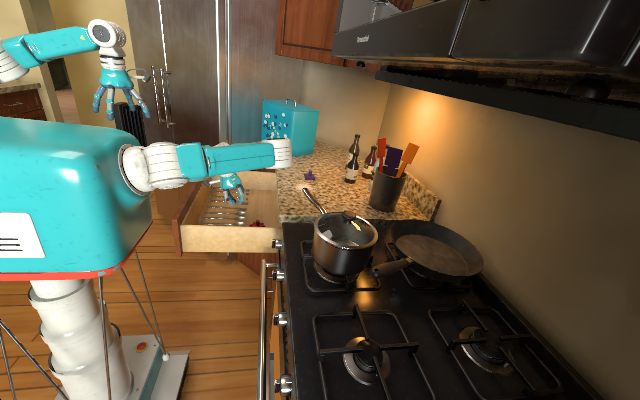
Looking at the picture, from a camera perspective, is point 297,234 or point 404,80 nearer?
point 404,80

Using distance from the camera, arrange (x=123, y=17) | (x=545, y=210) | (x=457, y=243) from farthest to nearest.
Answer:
1. (x=123, y=17)
2. (x=457, y=243)
3. (x=545, y=210)

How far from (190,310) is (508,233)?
1.651 meters

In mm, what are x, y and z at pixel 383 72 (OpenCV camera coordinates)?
(174, -350, 721)

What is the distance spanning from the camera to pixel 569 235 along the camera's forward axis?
24.23 inches

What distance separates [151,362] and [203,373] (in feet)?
0.993

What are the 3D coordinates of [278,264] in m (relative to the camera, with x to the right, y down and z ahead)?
(-0.148, 0.230, 0.937)

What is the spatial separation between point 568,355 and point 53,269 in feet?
3.764

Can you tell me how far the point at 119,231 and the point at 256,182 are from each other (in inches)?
36.79

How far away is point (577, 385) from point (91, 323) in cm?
121.2

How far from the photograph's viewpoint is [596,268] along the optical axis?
563mm

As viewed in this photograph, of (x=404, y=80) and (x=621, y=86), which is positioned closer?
(x=621, y=86)

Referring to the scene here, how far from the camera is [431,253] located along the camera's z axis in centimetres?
84.5

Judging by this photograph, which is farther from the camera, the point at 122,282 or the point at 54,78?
the point at 54,78

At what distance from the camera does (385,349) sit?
21.15 inches

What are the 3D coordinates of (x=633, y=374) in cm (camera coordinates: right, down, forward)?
(59.7, 33.2, 50.0)

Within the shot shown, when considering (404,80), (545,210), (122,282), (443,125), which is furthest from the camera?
(122,282)

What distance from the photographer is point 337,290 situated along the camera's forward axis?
27.05 inches

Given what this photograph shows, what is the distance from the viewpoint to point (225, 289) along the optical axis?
1.747 meters

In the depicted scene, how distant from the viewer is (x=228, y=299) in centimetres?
168.2

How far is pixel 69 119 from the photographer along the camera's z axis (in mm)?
4248

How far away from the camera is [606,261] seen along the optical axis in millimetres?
548

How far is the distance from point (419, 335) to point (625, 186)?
52.1 centimetres
